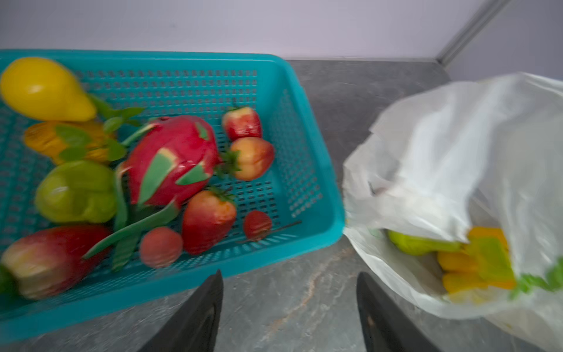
If you stood facing the lens, would the strawberry at (x=241, y=120) be on your right compared to the yellow-green fruit at (x=49, y=93)?

no

If someone said the yellow-green fruit at (x=49, y=93) is to the right of the strawberry at (x=241, y=120) in this photo, would they be right?

no

